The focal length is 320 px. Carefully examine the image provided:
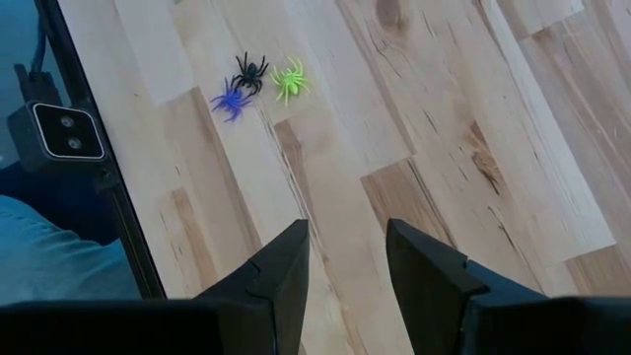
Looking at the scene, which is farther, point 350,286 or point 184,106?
point 184,106

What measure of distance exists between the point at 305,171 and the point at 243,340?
20.0cm

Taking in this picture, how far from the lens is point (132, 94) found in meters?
0.27

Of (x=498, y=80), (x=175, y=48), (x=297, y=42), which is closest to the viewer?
(x=498, y=80)

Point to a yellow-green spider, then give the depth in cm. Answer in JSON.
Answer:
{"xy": [292, 85], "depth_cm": 24.1}

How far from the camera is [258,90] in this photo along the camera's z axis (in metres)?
0.25

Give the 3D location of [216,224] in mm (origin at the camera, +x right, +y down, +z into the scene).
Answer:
(-83, 37, 255)

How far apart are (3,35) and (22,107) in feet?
0.46

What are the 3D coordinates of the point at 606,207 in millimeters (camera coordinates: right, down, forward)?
(182, 19, 203)

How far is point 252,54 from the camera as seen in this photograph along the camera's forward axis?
0.25 metres

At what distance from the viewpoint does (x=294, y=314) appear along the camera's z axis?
0.08 meters

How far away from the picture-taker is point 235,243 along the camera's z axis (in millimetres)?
251

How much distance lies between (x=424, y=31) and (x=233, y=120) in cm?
15.6

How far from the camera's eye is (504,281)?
6.5 centimetres

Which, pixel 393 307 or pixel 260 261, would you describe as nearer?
pixel 260 261

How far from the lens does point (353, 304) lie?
0.23 meters

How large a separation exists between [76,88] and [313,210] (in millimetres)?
237

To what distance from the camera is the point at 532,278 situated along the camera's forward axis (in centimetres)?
21.1
